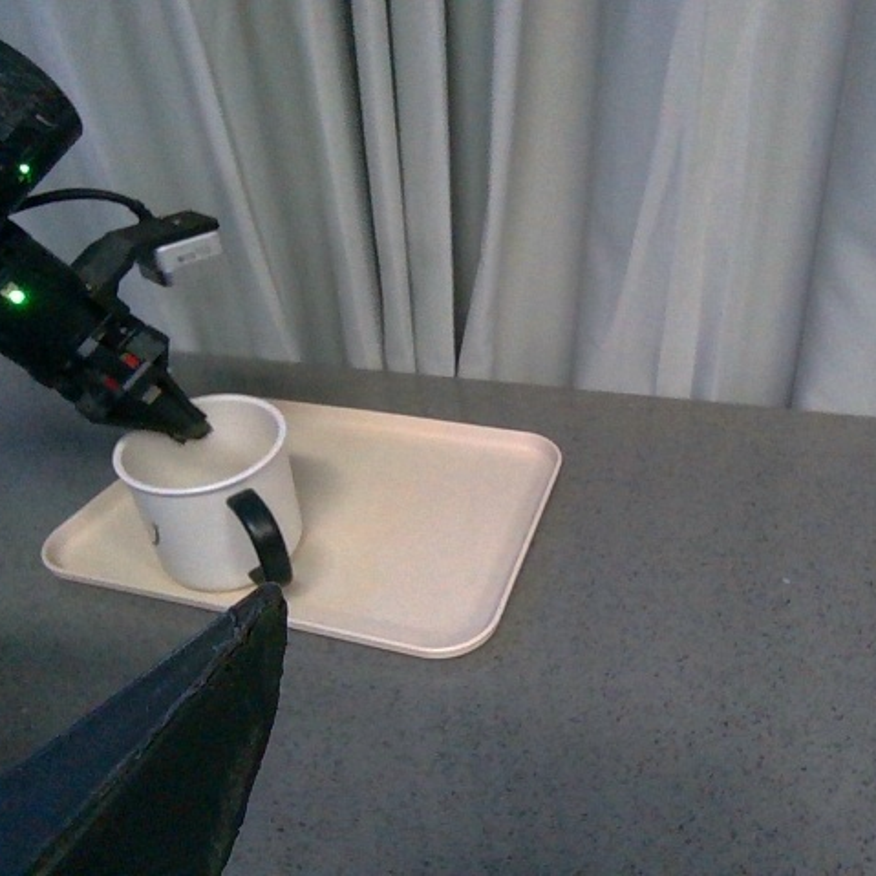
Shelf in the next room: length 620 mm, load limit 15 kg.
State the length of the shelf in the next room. 620 mm
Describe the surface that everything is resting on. A grey speckled tabletop
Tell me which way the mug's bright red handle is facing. The handle is black, not red
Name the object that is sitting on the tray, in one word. Mug
I need the distance between the fingertips and the mug near (200,492). Reply in plain English. About 343 mm.
